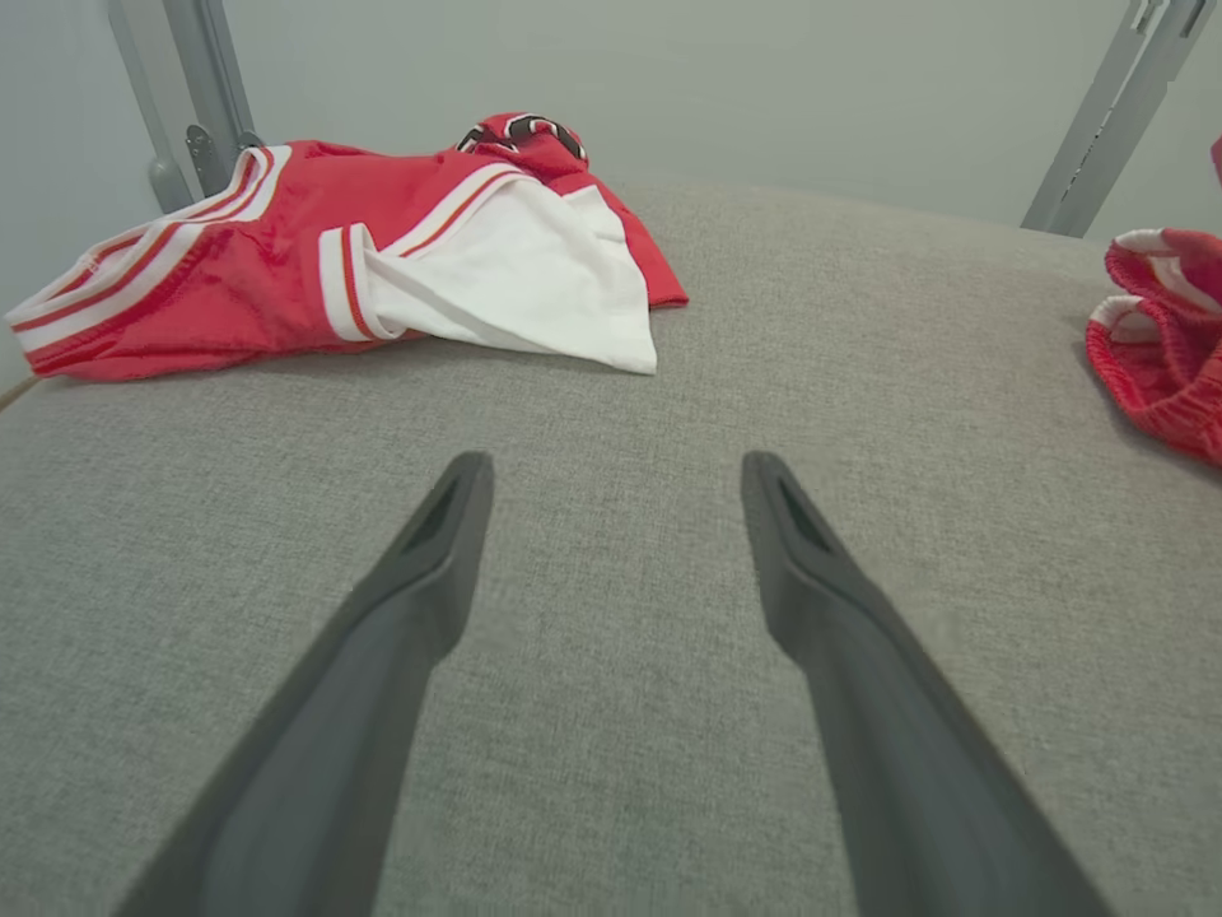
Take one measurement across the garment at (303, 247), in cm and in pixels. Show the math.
Physical size ≈ 27.2 cm
Opposite edges: (91, 250), (655, 243)
Size in the image = √((655 - 91)² + (250 - 243)²) = 564 px
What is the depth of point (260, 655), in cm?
17.2
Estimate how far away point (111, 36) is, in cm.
60.6
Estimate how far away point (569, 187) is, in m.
0.325
